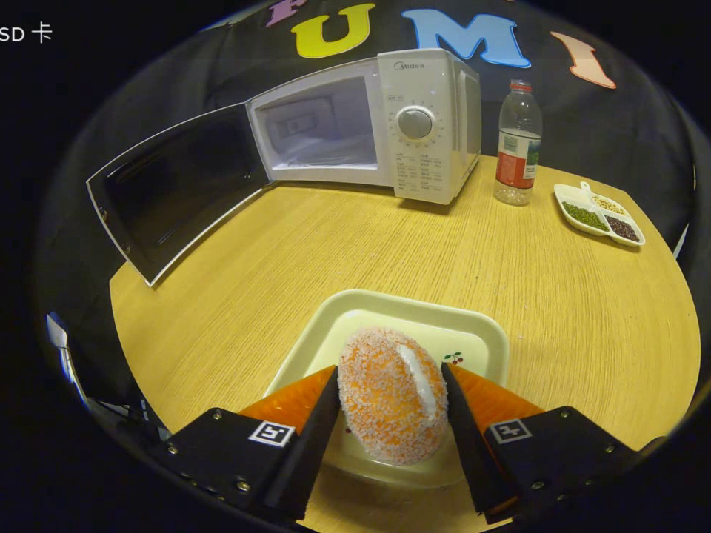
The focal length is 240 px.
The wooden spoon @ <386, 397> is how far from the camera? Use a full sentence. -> I can't spot any wooden spoon.
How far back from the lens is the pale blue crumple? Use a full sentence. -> I can't tell, because I don't see any pale blue crumple.
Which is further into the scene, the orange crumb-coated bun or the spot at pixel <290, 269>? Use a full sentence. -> Comparing how far the orange crumb-coated bun and the spot at pixel <290, 269> are from the camera, the farther is the spot at pixel <290, 269>.
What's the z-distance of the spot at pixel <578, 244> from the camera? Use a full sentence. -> From where the picture was taken, the spot at pixel <578, 244> is about 202mm away.
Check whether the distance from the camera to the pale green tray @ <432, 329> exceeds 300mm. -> No
